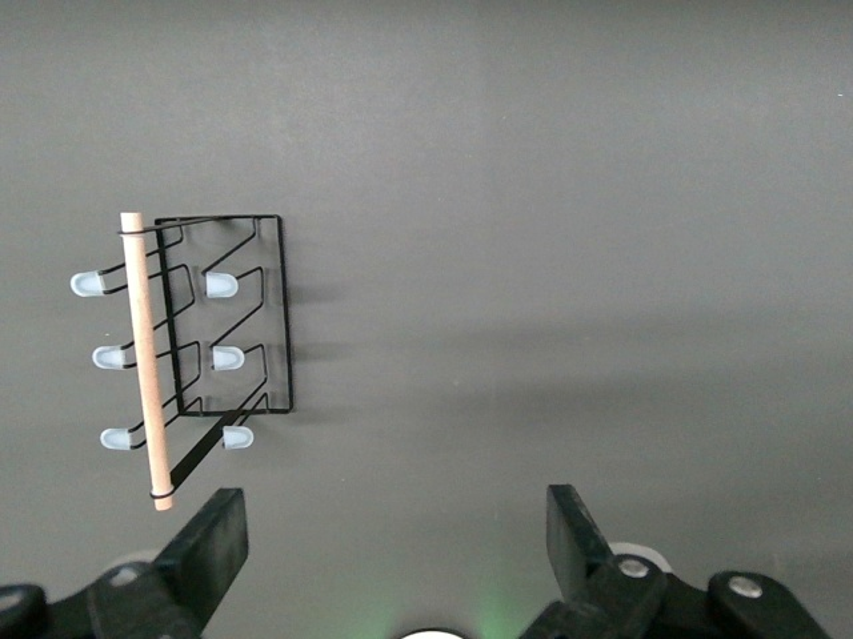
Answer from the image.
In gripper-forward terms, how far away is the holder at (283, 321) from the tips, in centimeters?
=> around 42.1 cm
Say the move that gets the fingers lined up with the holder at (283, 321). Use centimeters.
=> left 15.6 cm, up 3.0 cm
